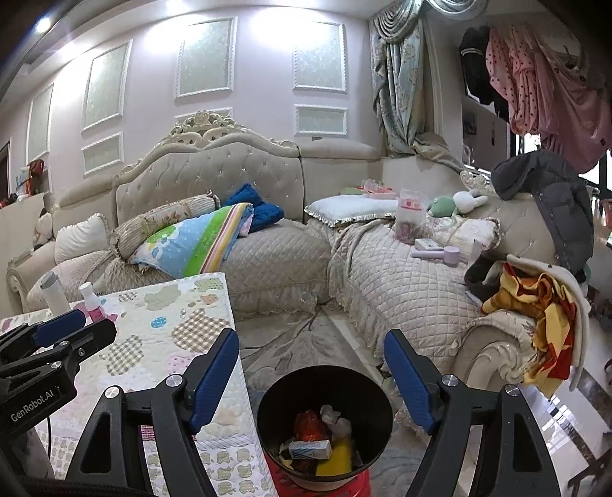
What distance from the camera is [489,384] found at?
43.6cm

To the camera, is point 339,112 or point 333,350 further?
point 339,112

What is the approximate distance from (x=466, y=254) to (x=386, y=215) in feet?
2.172

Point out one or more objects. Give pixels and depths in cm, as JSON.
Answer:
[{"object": "small white box", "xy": [310, 450], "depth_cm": 32.8}, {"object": "folded blanket", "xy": [195, 241], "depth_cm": 104.9}, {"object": "beige corner sofa", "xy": [275, 252], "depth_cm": 117.6}, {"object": "black round trash bin", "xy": [268, 413], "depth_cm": 32.9}, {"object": "red wrapper", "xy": [308, 424], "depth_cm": 39.3}]

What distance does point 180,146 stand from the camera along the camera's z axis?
1383 millimetres

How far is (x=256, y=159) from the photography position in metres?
1.510

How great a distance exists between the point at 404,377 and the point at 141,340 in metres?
0.512

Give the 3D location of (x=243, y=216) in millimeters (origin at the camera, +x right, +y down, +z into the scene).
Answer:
(-352, -303, 1237)

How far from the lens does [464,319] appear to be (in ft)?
1.910

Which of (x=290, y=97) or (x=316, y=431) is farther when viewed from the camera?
(x=290, y=97)

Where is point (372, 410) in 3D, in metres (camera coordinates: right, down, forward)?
(0.109, 0.233, 0.340)

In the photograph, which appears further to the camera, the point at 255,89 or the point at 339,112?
the point at 339,112

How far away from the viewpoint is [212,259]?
1062mm

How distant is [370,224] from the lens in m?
1.279

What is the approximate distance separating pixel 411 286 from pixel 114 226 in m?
2.038

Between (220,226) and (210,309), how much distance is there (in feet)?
2.400

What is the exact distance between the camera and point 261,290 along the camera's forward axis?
3.913 feet

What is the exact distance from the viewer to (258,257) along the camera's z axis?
45.23 inches
